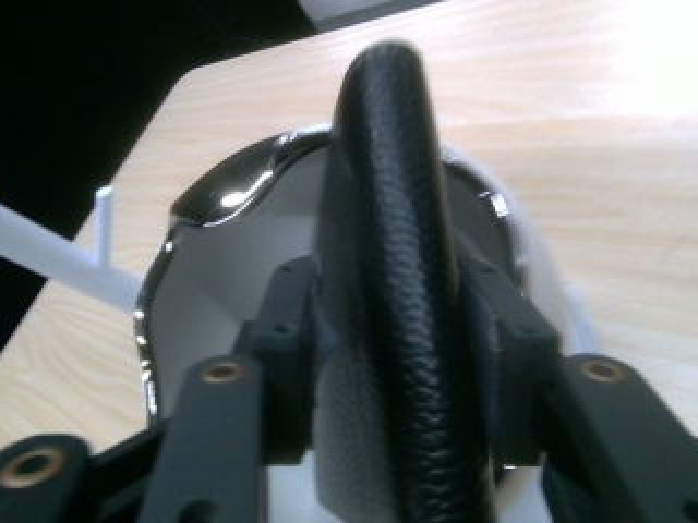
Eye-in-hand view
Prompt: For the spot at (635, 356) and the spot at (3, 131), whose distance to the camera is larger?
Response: spot at (3, 131)

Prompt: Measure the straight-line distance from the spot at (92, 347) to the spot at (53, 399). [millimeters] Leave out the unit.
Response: 49

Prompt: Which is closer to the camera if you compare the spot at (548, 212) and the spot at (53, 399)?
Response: spot at (548, 212)

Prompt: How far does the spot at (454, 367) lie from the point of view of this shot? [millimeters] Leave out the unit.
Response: 78

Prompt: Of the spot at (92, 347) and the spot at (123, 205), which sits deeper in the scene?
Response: spot at (123, 205)

